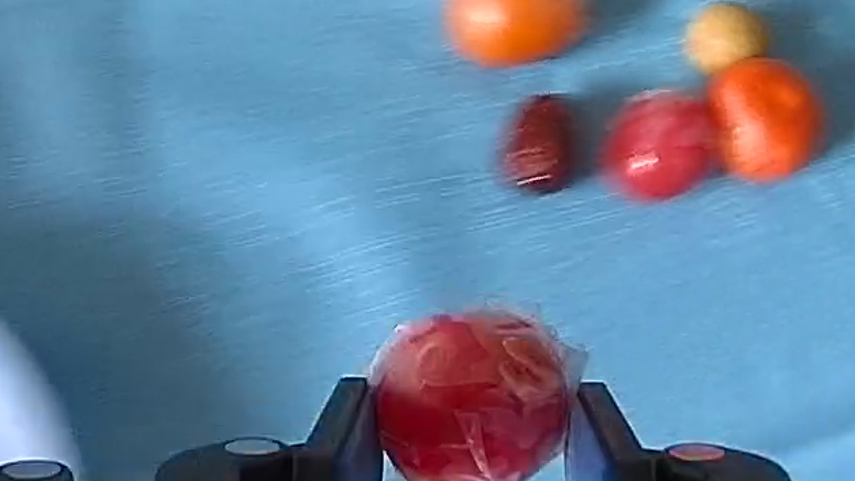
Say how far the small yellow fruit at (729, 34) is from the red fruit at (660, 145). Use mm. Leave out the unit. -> 49
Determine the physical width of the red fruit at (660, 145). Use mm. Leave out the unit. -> 32
